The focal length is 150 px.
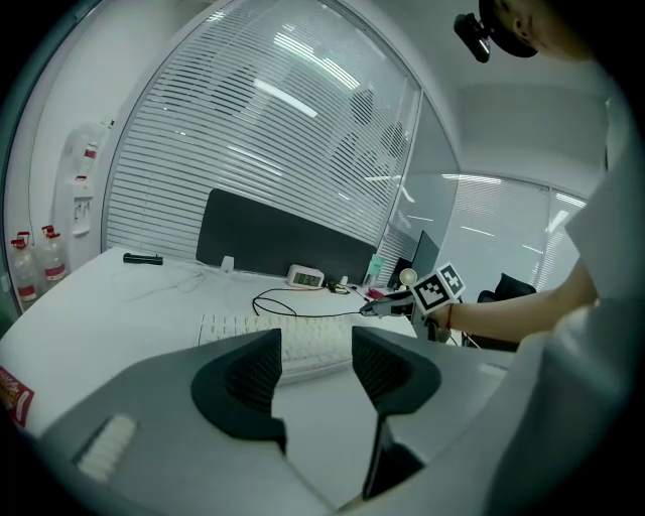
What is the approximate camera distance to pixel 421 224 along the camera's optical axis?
1.136 metres

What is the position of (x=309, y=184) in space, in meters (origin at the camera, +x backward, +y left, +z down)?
(-0.572, 0.043, -0.285)

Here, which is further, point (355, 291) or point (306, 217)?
point (355, 291)

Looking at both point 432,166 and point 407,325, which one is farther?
point 432,166

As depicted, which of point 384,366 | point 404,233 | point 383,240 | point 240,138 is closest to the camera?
point 384,366

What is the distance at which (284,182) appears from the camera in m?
0.519

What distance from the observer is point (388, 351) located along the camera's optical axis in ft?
0.201

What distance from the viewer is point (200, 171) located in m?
0.359

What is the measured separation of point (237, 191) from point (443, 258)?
2137mm

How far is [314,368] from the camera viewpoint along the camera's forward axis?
21.9cm

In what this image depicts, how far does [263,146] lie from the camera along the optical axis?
436 mm

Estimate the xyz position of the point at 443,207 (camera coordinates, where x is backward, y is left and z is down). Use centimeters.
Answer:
(-135.8, -134.8, -54.0)

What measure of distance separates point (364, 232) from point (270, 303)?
0.616 m

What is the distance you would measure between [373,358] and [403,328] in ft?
1.882

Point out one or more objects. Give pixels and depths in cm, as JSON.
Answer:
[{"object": "keyboard", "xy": [292, 338], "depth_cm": 26.7}]

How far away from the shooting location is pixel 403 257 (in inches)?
43.14

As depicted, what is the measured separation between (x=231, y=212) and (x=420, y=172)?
126.2 centimetres

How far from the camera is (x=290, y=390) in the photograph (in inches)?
7.21
